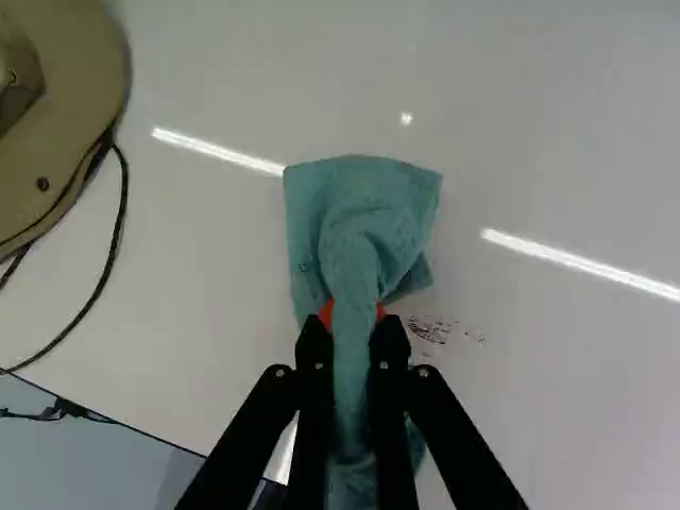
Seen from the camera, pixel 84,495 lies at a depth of 89.4 centimetres.
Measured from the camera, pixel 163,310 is 21.3 centimetres away.
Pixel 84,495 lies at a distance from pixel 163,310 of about 136.2 centimetres.
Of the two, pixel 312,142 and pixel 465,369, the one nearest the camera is pixel 465,369.
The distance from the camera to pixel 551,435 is 18.9 centimetres.
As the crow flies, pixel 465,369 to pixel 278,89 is 30.3 centimetres.
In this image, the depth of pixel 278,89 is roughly 24.4 centimetres.
